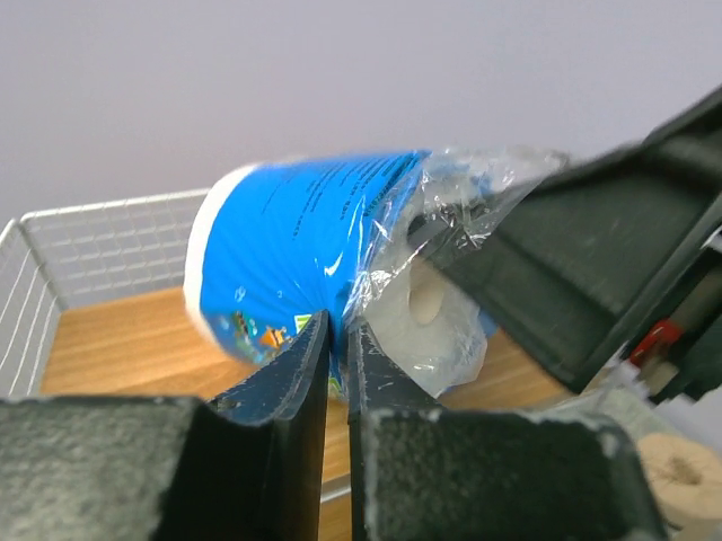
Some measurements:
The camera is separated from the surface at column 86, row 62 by 29.5cm.
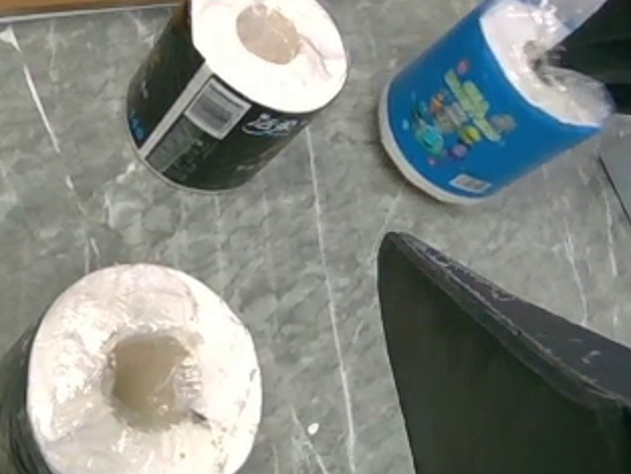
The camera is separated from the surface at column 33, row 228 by 41.5cm.
